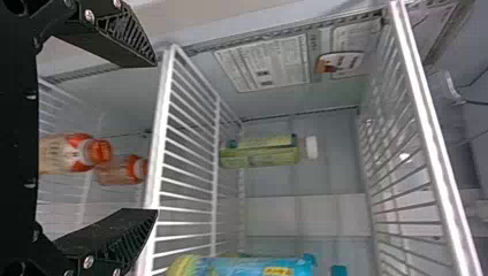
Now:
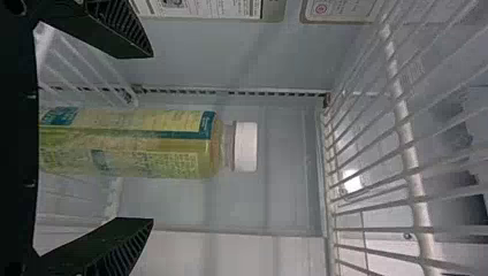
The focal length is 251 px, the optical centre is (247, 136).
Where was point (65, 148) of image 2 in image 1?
[237, 157]
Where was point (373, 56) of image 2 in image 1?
[371, 93]
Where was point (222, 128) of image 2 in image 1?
[299, 140]
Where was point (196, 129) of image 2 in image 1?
[289, 143]
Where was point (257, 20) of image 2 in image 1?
[308, 83]
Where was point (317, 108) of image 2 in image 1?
[353, 115]
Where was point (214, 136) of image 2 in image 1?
[297, 144]
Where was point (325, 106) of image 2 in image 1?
[358, 114]
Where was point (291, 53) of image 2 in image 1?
[330, 91]
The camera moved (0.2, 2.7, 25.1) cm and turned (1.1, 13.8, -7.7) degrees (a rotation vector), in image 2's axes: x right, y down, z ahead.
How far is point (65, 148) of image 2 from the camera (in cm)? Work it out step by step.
Same point in image 1: (237, 157)
Lens distortion: small
With the camera's turn undone = (237, 157) rotated by (-1.1, -13.8, 7.7) degrees = (172, 157)
Parallax in x = 172 − 65 = 107 px
Pixels from centre = 172 − 247 = -75 px
Depth = (focal length × move right − pixels from centre × move ahead) ÷ parallax = (251 × 0.2 − (-75) × 25.1) ÷ 107 = (50.2 − (-1882.5)) ÷ 107 = 1932.7 ÷ 107 = 18.1 cm
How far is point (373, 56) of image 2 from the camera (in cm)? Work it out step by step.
Same point in image 1: (371, 93)
Lens distortion: small
With the camera's turn undone = (371, 93) rotated by (-1.1, -13.8, 7.7) degrees = (306, 113)
Parallax in x = 306 − 373 = -67 px
Pixels from centre = 306 − 247 = 59 px
Depth = (focal length × move right − pixels from centre × move ahead) ÷ parallax = (251 × 0.2 − 59 × 25.1) ÷ (-67) = (50.2 − 1480.9) ÷ (-67) = -1430.7 ÷ (-67) = 21.4 cm
